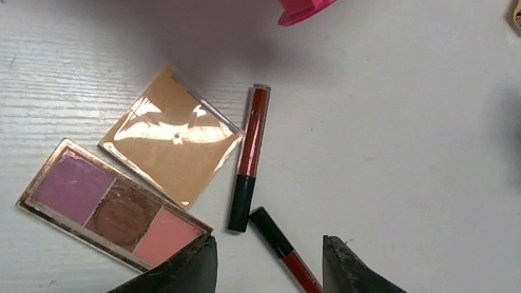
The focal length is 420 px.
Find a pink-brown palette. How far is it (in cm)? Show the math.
Position in the image: (76, 193)
Endpoints: (95, 247), (135, 182)
Apparent span = sqrt((135 - 95)^2 + (247 - 182)^2) = 76 px
Real span: about 4.5 cm
Distance = focal length * real span / apparent span = 420 * 4.5 / 76 = 24.9 cm
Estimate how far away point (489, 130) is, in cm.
40.2
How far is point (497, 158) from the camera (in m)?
0.406
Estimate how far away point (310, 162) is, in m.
0.314
